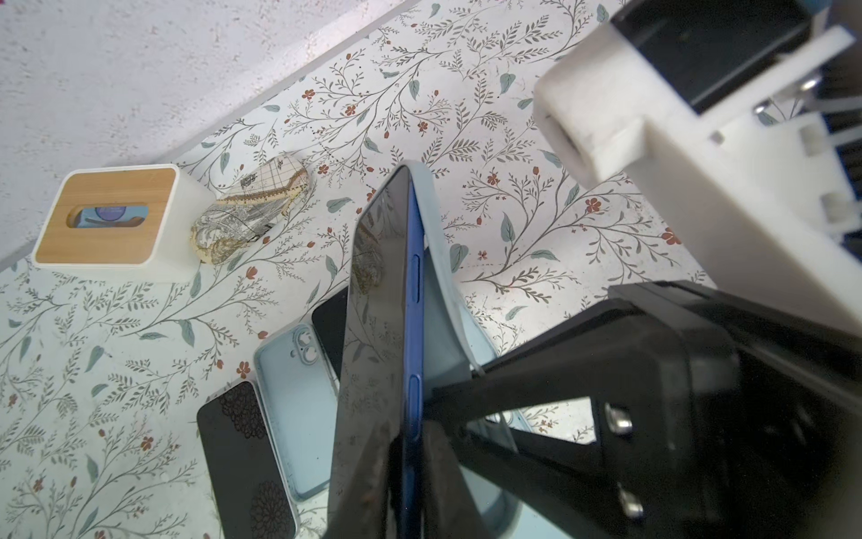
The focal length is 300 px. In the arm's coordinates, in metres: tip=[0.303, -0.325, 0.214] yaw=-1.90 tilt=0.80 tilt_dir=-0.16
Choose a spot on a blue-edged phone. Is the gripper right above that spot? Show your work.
Blue-edged phone: at (393, 390)
Spot straight below the gripper: (410, 437)
Error right in the picture ≈ -0.008 m
Error up in the picture ≈ 0.013 m
Picture right, in the arm's axes = (cos(yaw), sin(yaw)) = (cos(-1.90), sin(-1.90)) = (-0.323, -0.946)
Picture up, in the arm's axes = (-sin(yaw), cos(yaw)) = (0.946, -0.323)
Move = error right × picture right + error up × picture up = -0.008 × (-0.323, -0.946) + 0.013 × (0.946, -0.323) = (0.015, 0.003) m
New position = tip + move = (0.303, -0.325) + (0.015, 0.003) = (0.318, -0.322) m
Distance to move = √(0.015² + 0.003²) = 0.015 m
Lined up (within 0.02 m)? 0.015 < 0.02, so yes
